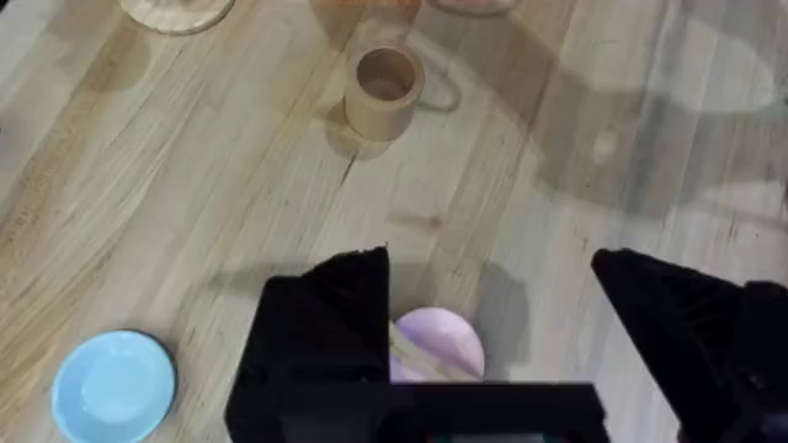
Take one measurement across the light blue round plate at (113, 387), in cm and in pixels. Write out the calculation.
Physical span ≈ 8.1 cm
Edges: (52, 386), (176, 386)
Span in the image = 176 - 52 = 124 px
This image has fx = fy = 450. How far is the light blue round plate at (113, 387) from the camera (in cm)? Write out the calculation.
Distance from the camera = focal length · physical span / span in the image = 450 · 8.1 / 124 = 29.4 cm
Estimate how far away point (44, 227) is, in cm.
33.6
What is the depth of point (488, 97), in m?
0.402
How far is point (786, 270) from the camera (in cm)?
39.7
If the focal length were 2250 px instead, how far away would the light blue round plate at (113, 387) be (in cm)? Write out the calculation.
Distance from the camera = focal length · physical span / span in the image = 2250 · 8.1 / 124 = 147.0 cm
